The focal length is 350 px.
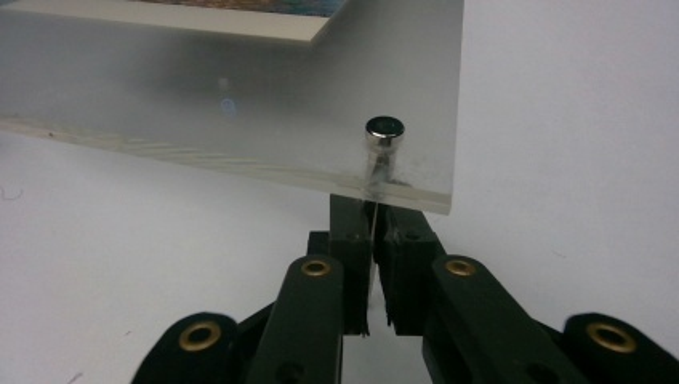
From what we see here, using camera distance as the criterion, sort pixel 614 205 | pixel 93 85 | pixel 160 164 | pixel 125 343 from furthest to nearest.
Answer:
pixel 93 85
pixel 160 164
pixel 614 205
pixel 125 343

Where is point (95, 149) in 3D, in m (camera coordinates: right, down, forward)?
(-0.122, -0.021, 0.174)

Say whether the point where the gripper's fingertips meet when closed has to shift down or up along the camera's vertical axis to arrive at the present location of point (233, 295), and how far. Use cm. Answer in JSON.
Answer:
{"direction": "down", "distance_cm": 3.1}

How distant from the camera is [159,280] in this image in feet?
0.428

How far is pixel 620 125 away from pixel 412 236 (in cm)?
15.5

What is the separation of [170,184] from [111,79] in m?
0.098

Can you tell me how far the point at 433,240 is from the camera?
0.074m

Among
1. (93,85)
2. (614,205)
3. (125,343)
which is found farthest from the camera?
(93,85)

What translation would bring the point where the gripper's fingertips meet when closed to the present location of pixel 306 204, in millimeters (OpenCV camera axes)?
(-22, -1, 35)

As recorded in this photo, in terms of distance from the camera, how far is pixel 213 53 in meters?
0.212

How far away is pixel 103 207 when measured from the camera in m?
0.152

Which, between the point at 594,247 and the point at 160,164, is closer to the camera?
the point at 594,247

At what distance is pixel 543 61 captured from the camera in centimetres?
19.7

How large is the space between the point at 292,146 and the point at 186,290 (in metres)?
0.077

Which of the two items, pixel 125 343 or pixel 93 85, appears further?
pixel 93 85

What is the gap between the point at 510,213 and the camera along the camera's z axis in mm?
140

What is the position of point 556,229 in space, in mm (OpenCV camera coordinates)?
(85, 15, 135)

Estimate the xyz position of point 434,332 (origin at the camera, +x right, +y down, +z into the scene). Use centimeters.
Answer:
(1.9, 2.8, 7.0)

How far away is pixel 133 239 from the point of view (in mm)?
142

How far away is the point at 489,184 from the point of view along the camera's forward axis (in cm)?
14.9

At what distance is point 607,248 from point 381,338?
9.2 cm

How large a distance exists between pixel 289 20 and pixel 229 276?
7.00 inches

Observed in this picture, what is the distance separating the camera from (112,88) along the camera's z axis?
7.83 inches

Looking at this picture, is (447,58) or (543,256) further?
(447,58)

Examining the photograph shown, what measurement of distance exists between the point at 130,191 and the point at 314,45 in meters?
0.131

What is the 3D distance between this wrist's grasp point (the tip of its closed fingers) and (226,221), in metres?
0.064

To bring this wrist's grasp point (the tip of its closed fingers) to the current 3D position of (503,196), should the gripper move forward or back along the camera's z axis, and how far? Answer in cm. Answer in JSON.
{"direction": "forward", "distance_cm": 3.3}
